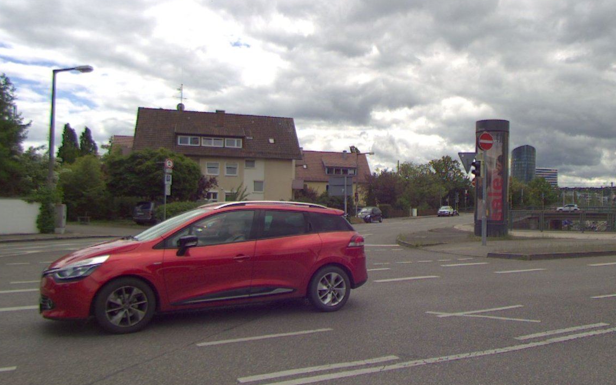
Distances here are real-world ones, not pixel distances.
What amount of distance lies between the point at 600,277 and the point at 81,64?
957 inches

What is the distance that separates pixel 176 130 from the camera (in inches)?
2144

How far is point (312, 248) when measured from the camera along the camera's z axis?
728cm

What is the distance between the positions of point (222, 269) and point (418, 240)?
44.7 ft

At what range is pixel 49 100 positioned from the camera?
26.9 m

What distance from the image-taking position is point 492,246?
15.6m

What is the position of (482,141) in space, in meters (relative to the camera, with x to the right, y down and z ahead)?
(6.15, -1.71, 18.15)

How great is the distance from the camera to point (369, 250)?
7.57m

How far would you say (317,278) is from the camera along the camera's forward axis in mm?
7221

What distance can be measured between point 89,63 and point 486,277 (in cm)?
2246

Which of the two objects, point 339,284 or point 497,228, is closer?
point 339,284

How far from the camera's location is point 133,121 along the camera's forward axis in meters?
55.9

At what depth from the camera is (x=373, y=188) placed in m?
70.9

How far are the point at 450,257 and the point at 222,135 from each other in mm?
43686

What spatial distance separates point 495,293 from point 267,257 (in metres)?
3.81

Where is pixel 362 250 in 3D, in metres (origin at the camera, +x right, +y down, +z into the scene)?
(0.78, 0.80, 7.56)

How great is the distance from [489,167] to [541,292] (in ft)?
46.9

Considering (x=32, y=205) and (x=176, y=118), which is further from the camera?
(x=176, y=118)

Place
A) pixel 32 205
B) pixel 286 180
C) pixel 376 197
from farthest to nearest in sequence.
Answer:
pixel 376 197, pixel 286 180, pixel 32 205

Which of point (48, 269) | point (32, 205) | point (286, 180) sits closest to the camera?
point (48, 269)

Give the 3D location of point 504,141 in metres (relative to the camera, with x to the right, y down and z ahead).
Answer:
(8.37, -2.07, 21.92)

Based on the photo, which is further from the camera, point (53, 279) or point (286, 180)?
point (286, 180)

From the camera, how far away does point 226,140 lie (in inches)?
2192
